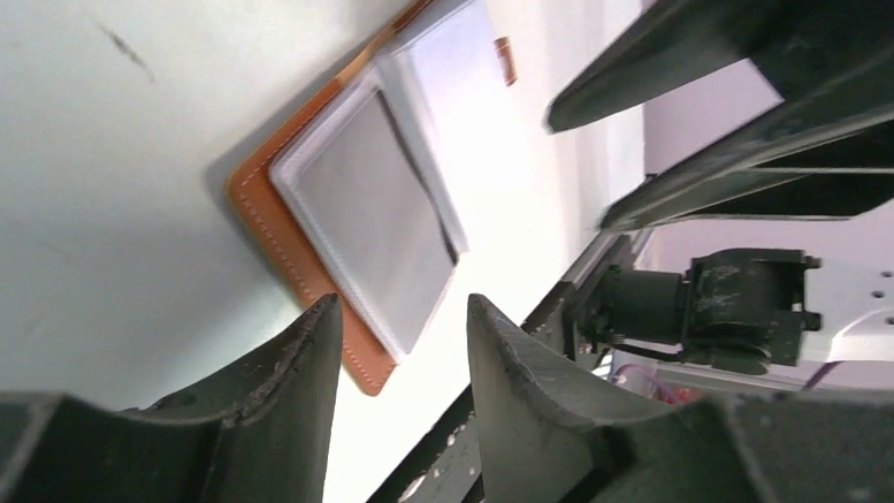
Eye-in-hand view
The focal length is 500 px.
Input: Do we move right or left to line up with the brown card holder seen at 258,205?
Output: Left.
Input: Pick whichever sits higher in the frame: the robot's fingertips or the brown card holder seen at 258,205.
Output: The brown card holder seen at 258,205.
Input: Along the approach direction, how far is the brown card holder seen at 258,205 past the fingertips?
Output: Approx. 1.5 cm.
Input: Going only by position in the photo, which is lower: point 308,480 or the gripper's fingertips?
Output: Point 308,480.
